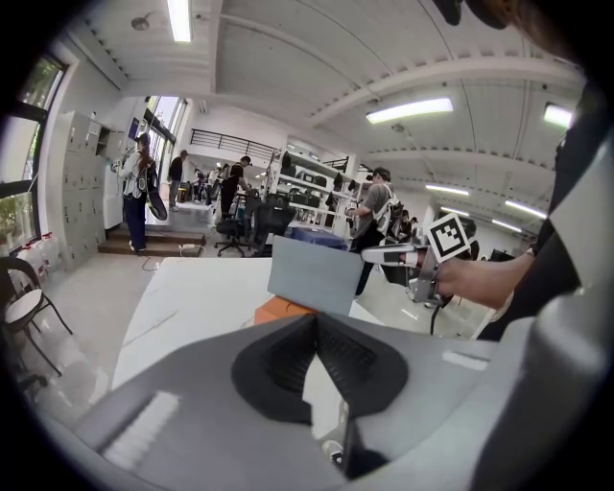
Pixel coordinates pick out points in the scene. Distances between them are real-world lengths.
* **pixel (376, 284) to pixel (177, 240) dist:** 11.5 ft.
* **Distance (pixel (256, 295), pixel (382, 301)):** 6.7 ft.
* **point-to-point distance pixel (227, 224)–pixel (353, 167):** 10.9 ft.
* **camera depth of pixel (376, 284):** 8.1 ft.
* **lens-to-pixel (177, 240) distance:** 6.0 ft.
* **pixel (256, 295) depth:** 1.5 ft.
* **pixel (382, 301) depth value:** 6.3 ft.
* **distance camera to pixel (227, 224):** 6.9 ft.
